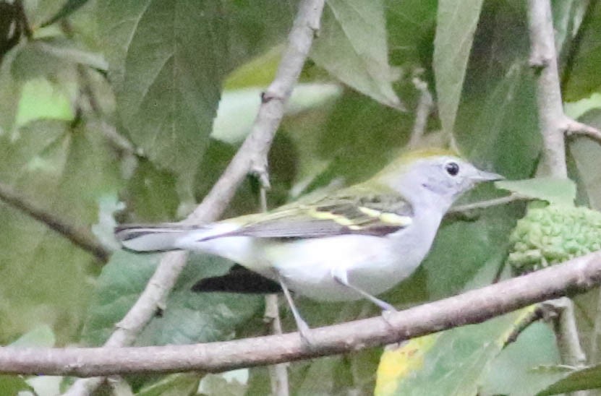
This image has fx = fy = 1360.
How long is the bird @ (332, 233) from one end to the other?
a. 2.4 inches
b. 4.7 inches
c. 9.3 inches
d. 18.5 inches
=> b.
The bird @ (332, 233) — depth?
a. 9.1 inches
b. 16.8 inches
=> b.
